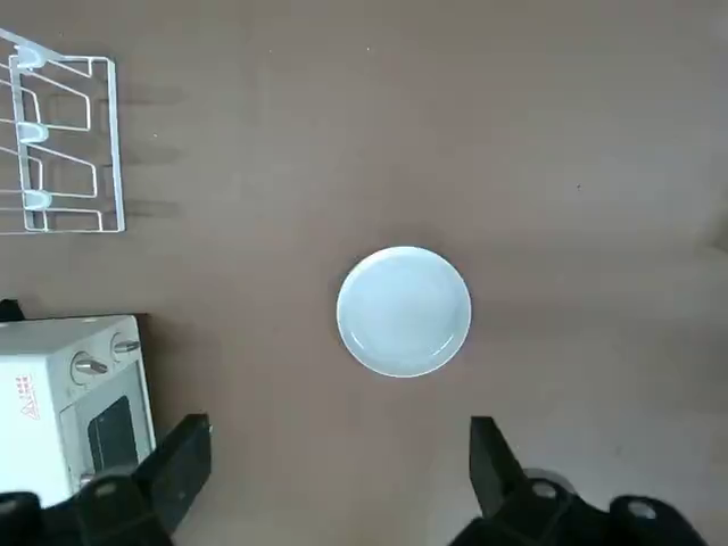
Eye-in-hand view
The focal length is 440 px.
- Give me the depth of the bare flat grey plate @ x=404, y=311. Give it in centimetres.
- 61.8 cm.
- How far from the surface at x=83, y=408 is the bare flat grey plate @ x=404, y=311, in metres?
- 0.404 m.
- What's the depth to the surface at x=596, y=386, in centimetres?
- 63.6 cm.
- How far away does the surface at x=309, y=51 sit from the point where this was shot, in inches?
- 22.6 in.
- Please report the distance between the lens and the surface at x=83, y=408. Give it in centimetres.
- 49.0 cm.
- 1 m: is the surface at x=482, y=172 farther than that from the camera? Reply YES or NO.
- NO.
